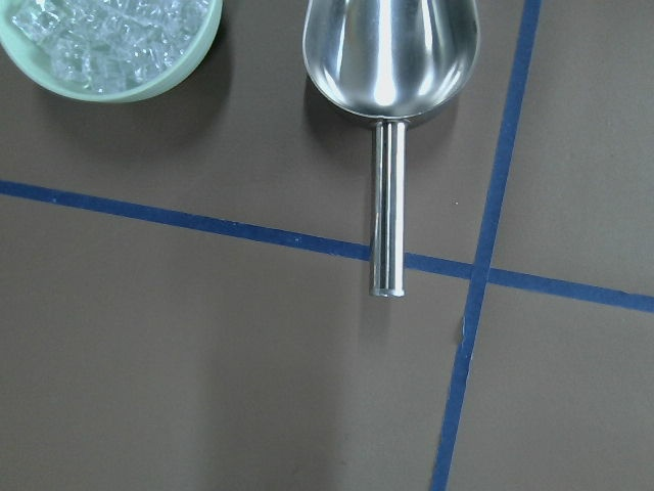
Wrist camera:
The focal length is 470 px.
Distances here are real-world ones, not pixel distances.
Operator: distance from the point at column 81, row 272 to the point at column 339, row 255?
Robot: 17.6 centimetres
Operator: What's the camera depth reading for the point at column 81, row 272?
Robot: 32.0 centimetres
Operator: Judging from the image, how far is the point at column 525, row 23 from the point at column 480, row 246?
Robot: 14.0 centimetres
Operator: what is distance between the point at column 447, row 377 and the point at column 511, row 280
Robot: 7.3 centimetres
